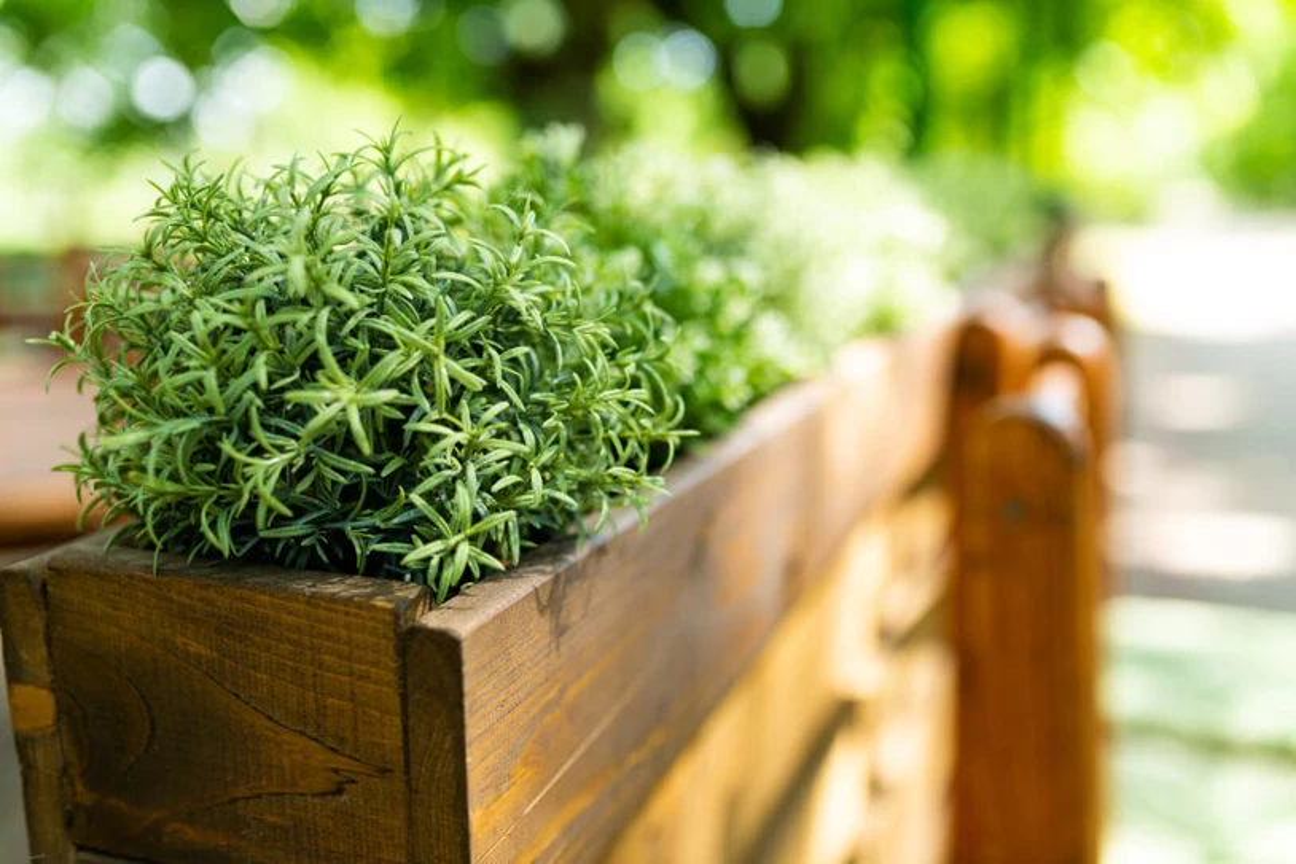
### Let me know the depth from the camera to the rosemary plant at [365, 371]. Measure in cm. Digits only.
67.4

